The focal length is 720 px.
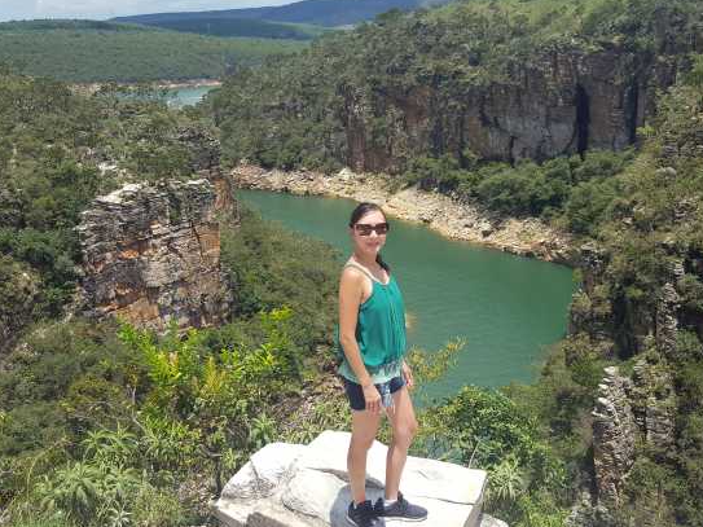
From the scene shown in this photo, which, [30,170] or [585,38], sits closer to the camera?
[30,170]

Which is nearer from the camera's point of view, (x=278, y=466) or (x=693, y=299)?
(x=278, y=466)

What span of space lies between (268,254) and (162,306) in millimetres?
6473

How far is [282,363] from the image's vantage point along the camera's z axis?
33.7ft

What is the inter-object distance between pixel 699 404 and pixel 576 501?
132 inches

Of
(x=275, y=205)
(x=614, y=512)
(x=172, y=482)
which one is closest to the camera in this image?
(x=172, y=482)

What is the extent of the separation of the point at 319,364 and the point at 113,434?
15.7 m

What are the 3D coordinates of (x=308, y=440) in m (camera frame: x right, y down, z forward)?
(-0.45, 1.91, 7.87)

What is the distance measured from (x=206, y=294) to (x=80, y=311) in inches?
160

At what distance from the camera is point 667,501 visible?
540 inches

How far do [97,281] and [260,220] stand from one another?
1257cm

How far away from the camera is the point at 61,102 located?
26.3m

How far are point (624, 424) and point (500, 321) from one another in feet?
49.5

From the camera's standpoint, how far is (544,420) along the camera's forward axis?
16495 mm

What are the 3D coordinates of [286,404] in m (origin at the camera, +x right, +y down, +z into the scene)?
(-1.64, 3.63, 18.81)

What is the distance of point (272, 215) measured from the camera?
5084 cm

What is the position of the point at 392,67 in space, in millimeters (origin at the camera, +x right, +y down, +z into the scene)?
(3360, -15729, 57408)

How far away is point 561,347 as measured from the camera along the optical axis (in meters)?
20.3

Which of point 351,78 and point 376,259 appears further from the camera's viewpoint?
point 351,78

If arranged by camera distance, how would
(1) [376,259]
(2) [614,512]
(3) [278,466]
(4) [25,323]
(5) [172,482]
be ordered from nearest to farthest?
(1) [376,259], (3) [278,466], (5) [172,482], (2) [614,512], (4) [25,323]

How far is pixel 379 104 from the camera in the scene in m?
57.6

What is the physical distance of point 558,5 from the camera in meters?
58.1

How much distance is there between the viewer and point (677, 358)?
15.8 metres
